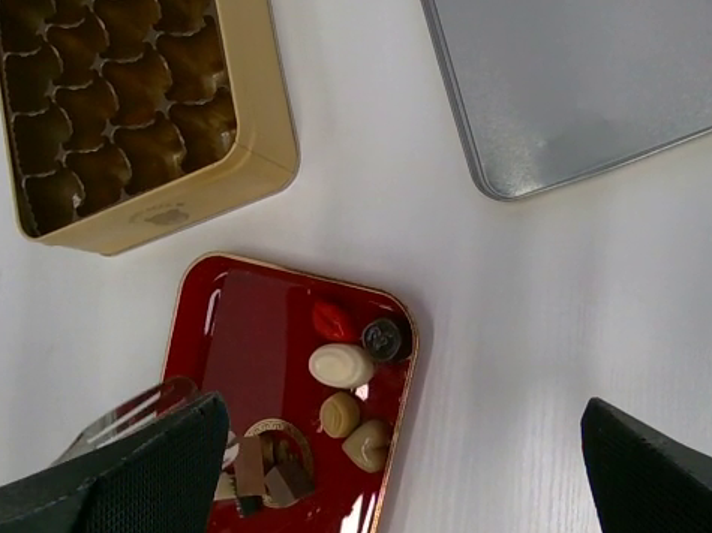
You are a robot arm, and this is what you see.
A card covers exactly one half of the image, left or right. Which half must it be if the silver lid is hidden? -> right
Suppose the picture is rotated 360 degrees. Which side of the gripper would the silver lid then be on, left or right? -> right
